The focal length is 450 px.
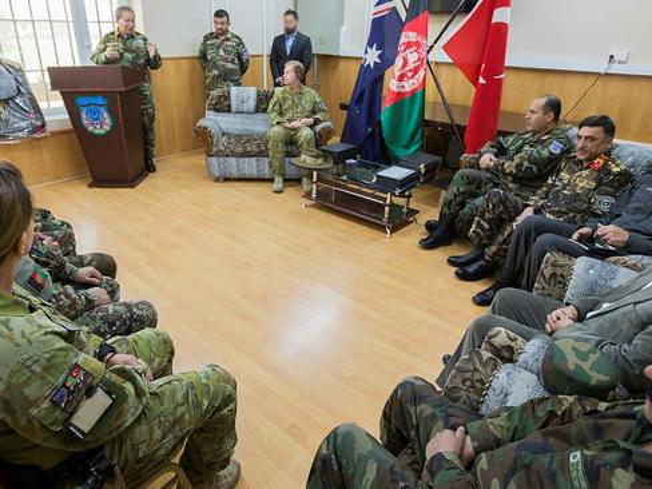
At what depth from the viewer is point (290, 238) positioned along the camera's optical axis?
11.1 feet

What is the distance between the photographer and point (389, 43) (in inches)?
158

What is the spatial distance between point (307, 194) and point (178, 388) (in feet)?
9.28

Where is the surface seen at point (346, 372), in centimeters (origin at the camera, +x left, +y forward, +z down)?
(-9, 209, 59)

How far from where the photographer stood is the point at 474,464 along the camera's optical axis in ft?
3.55

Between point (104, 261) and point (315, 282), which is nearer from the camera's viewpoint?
point (104, 261)

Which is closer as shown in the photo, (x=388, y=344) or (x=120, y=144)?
(x=388, y=344)

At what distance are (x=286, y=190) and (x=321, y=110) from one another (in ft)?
2.87

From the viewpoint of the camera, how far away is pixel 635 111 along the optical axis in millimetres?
3727

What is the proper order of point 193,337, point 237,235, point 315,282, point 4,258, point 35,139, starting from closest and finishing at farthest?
1. point 4,258
2. point 193,337
3. point 315,282
4. point 237,235
5. point 35,139

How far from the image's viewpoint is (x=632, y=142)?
12.5ft

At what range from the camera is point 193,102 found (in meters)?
5.22

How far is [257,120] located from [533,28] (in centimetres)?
268

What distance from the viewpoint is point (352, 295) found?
2.70 m

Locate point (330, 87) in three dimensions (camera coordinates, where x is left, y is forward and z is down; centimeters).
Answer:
(-6, 600, -208)

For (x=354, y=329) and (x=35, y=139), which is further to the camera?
(x=35, y=139)

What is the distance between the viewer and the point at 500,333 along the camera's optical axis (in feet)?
5.20

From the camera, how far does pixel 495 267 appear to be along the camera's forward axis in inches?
116

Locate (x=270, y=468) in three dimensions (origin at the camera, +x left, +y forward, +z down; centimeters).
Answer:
(20, 162, 81)

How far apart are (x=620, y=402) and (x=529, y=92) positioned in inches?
144

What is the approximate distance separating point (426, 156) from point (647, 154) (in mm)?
1540

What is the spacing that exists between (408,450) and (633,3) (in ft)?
12.8

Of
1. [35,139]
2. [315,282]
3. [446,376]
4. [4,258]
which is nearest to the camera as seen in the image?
[4,258]
